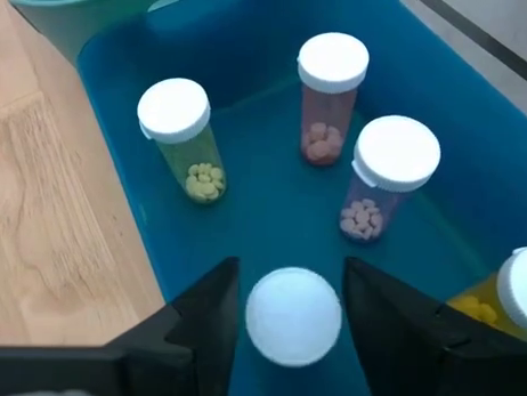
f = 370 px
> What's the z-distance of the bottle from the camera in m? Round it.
0.10m
